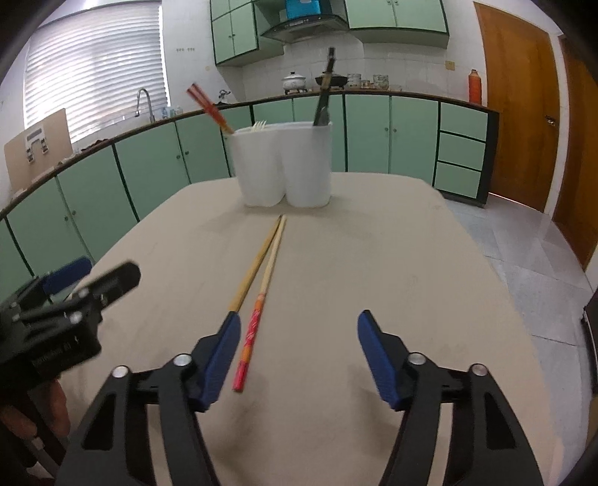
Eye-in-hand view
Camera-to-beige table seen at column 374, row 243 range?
24.8 cm
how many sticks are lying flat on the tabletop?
There are two sticks lying on the tabletop.
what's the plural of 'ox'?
Oxen
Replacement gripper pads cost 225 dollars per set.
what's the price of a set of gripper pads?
225 dollars
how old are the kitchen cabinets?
Can't tell from the photo.
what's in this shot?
A kitchen with green cabinets and a beige table holding chopsticks and white containers, with black and blue gripper jaws in the foreground.
